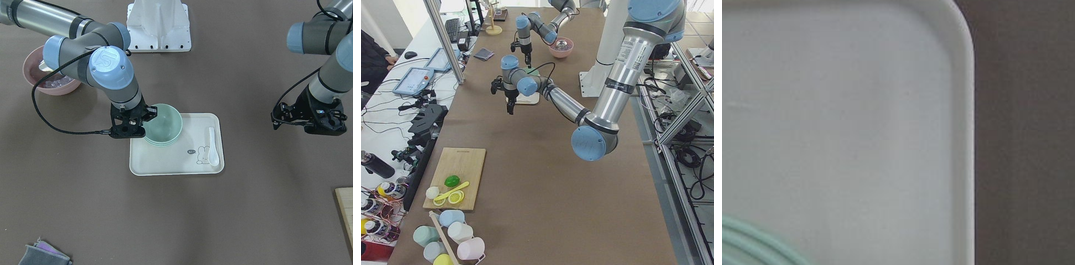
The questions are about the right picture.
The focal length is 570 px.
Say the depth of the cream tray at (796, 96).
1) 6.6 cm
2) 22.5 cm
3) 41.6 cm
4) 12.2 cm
2) 22.5 cm
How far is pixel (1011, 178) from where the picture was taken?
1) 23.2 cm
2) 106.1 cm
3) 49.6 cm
1) 23.2 cm
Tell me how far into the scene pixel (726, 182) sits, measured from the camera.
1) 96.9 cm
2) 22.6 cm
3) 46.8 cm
2) 22.6 cm
